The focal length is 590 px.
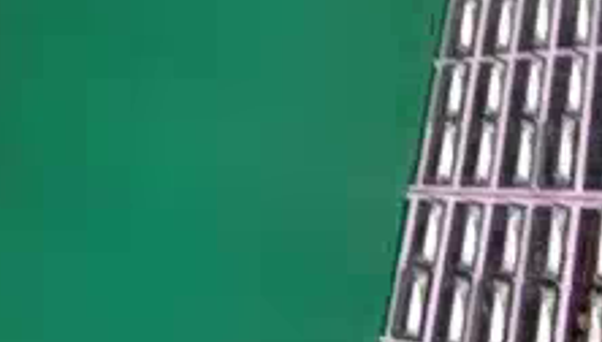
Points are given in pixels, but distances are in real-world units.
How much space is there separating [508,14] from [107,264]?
53.3cm

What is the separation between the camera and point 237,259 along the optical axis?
0.430 m

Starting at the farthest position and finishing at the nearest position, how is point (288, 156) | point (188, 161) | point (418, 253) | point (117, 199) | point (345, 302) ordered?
point (418, 253), point (345, 302), point (288, 156), point (188, 161), point (117, 199)

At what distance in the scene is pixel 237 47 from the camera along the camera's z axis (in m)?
0.427

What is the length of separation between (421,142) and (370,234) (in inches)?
5.81

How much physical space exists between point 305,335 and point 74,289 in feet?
0.776

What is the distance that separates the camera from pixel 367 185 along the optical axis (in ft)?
1.918

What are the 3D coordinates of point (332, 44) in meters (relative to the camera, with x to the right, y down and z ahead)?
(0.028, -0.113, 0.530)

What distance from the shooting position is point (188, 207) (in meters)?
0.391

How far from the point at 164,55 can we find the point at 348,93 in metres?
0.222

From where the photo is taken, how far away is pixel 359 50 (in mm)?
569

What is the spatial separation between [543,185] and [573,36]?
0.171 m

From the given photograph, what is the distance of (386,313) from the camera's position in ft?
2.032

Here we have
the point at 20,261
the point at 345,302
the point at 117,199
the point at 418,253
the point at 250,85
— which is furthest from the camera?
the point at 418,253

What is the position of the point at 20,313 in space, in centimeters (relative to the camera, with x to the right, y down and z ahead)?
(-14.2, 7.2, 29.7)

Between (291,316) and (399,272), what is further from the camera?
(399,272)

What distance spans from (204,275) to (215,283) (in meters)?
0.014

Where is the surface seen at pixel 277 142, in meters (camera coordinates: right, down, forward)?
(-0.018, -0.022, 0.469)

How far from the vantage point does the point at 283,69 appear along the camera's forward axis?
47.1cm

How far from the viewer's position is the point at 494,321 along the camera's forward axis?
1.802ft

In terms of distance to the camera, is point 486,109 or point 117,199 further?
point 486,109

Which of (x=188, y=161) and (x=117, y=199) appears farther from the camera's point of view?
(x=188, y=161)

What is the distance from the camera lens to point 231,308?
42.6cm
